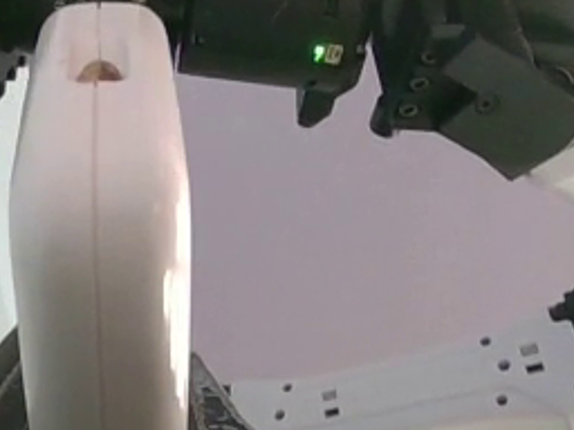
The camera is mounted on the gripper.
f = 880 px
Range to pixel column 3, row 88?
10.3 inches
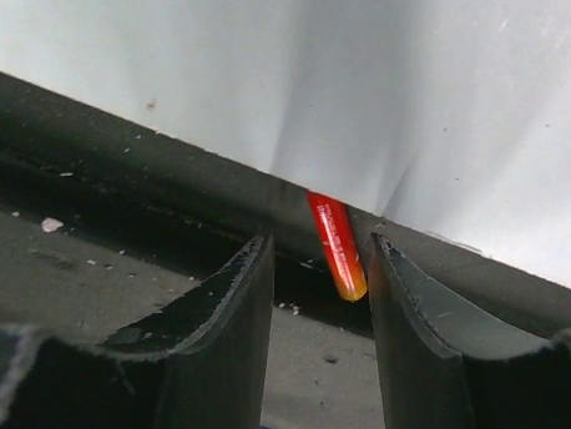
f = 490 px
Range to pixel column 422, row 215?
5.3 inches
